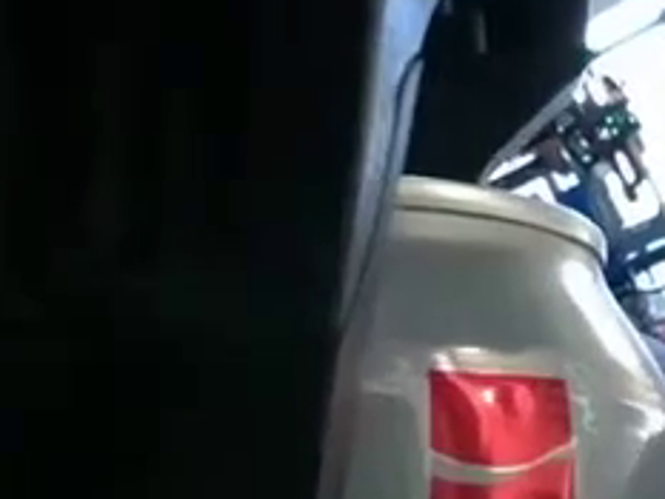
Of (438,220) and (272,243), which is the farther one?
(438,220)

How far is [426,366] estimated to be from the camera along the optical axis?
0.07 metres

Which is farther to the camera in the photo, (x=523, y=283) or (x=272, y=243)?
(x=523, y=283)

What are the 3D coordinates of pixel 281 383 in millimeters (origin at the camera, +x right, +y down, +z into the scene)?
(-3, 7, 52)

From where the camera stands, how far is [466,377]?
0.250ft

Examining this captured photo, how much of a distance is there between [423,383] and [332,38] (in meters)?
0.04

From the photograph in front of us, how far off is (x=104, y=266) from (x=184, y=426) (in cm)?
1.0

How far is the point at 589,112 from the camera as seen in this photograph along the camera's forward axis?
3.89m

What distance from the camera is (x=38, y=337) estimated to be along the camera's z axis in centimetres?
5.2

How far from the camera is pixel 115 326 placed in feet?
0.17

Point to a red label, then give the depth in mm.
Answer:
[506,471], 75 mm

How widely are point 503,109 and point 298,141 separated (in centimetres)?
9.5

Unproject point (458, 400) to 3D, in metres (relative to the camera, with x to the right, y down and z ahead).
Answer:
(0.010, 0.012, 0.075)

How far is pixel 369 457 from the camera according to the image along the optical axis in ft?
0.24

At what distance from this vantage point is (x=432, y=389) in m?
0.07

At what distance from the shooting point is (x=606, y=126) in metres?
3.95
